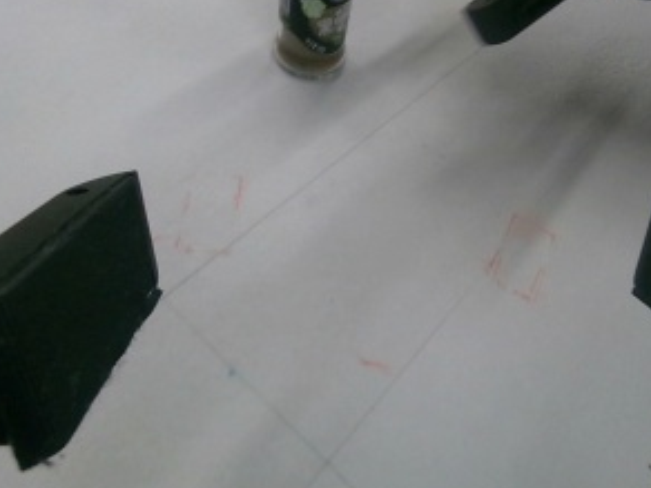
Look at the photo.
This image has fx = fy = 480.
Operator: Give the range difference of the jar at (x=313, y=21) relative to the surface at (x=235, y=444).
Robot: 6.4 centimetres.
Operator: Determine whether the surface at (x=522, y=67) or the surface at (x=237, y=301) is closer to the camera.
Robot: The surface at (x=237, y=301).
Operator: Would you say the surface at (x=469, y=359) lies more than 45 centimetres from where the camera is? Write 1 for yes and 0 for no.
Robot: 0
Operator: What is the distance between the camera and the surface at (x=32, y=261)?
Robot: 6.3 centimetres.
Operator: distance from camera to the surface at (x=114, y=183)?
Robot: 8.1 centimetres.
Operator: How much distance separates the camera from the surface at (x=471, y=284)?
Robot: 22.2 centimetres.
Operator: Please determine how far apart the jar at (x=313, y=21) and the surface at (x=471, y=284) are.
Robot: 15.3 centimetres.
